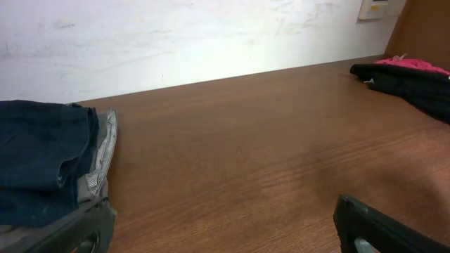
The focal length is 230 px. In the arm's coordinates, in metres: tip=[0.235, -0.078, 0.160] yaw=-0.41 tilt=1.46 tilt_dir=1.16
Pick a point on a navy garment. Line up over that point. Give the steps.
Navy garment: pixel (39, 161)
Spot straight below the gripper: below the picture
Gap right in the picture ≈ -0.206 m
Gap up in the picture ≈ 0.126 m
Picture right, in the arm's axes = (cos(yaw), sin(yaw)) = (cos(-0.41), sin(-0.41)) = (0.917, -0.399)
Picture up, in the arm's axes = (-sin(yaw), cos(yaw)) = (0.399, 0.917)
Move = gap right * picture right + gap up * picture up = -0.206 * (0.917, -0.399) + 0.126 * (0.399, 0.917) = (-0.139, 0.198) m
New position = tip + move = (0.235, -0.078) + (-0.139, 0.198) = (0.096, 0.120) m
Distance to move = sqrt((-0.139)^2 + 0.198^2) = 0.242 m
Lined up before the move (within 0.02 m)? 0.242 >= 0.02, so no
